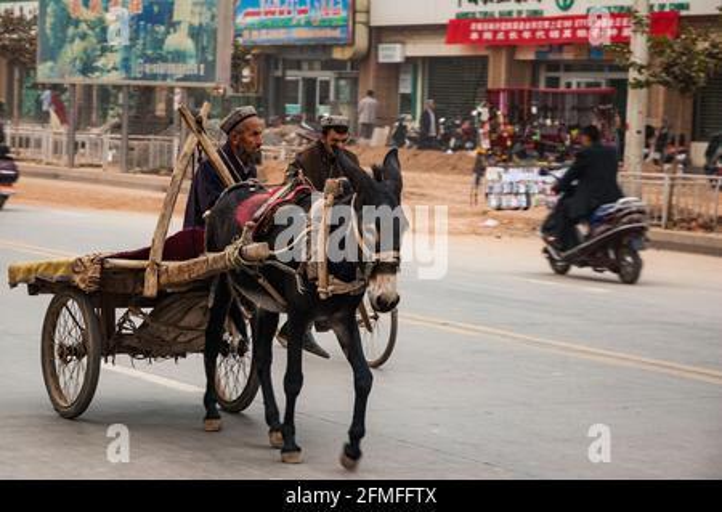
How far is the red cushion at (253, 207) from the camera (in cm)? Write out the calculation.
Opposite edges: (269, 190), (240, 227)
Physical size: about 25.5 cm
Apparent size = sqrt((269 - 240)^2 + (227 - 190)^2) = 47 px
Focal length: about 1640 px
Distance = focal length * physical size / apparent size = 1640 * 25.5 / 47 = 889.8 cm
